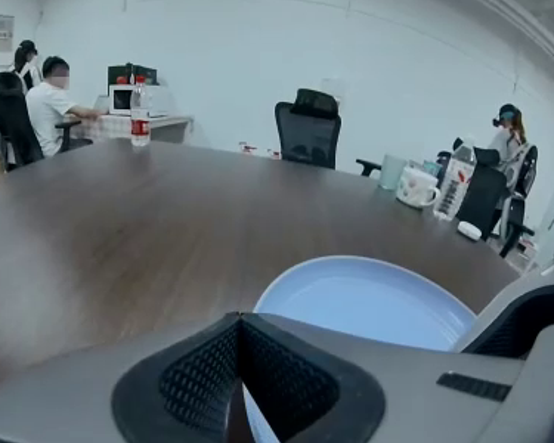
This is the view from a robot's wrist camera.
In camera coordinates, the surface at 194,104 has a depth of 242.0cm.
Of the surface at 435,244 and the surface at 381,332, the more distant from the viewpoint is the surface at 435,244.
The estimated distance from the surface at 194,104 to the surface at 334,89 is 170.7cm.
The surface at 185,306 has a depth from the camera of 19.0cm.
The surface at 90,138 has a depth from the camera of 154.0cm.
By my estimate, the surface at 334,89 is 238.0cm from the camera.
The camera sees the surface at 228,207 at a depth of 38.1cm.
